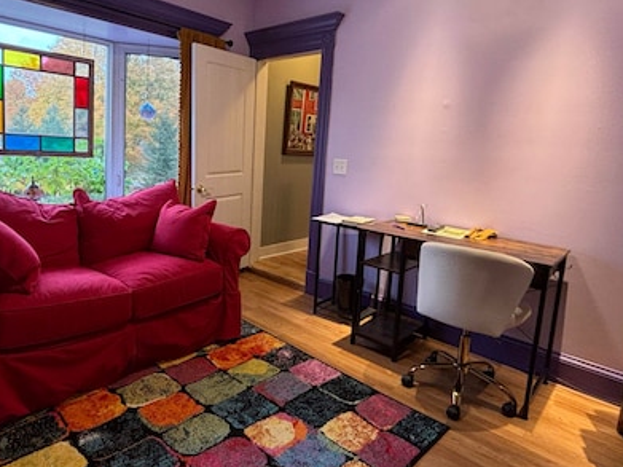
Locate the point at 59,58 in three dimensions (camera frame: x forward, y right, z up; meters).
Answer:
(3.11, -2.06, 1.43)

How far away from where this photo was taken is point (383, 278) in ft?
11.2

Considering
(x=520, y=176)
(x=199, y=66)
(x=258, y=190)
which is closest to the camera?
(x=520, y=176)

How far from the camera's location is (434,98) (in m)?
3.06

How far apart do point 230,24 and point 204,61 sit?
601 mm

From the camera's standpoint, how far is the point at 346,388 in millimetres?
2436

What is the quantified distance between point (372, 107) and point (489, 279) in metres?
1.76

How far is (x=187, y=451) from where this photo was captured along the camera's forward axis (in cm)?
179

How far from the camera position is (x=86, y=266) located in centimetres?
248

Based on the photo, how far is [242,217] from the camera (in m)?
4.17

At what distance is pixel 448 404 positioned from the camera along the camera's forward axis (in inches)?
95.2

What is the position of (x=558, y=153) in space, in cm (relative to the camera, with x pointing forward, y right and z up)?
(267, 141, 48)

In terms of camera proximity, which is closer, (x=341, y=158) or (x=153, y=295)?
(x=153, y=295)

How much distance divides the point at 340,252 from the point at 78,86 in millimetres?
2636

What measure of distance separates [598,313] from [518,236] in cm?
56

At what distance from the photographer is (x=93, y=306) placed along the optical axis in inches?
79.1

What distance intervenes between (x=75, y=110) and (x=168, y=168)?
3.17ft

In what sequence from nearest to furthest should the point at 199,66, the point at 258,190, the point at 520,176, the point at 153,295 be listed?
1. the point at 153,295
2. the point at 520,176
3. the point at 199,66
4. the point at 258,190

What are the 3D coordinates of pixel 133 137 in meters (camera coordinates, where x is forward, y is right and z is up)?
(3.72, -1.68, 0.90)

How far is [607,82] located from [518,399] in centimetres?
178

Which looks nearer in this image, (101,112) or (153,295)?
(153,295)

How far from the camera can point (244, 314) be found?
331cm

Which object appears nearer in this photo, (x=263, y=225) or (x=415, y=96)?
(x=415, y=96)
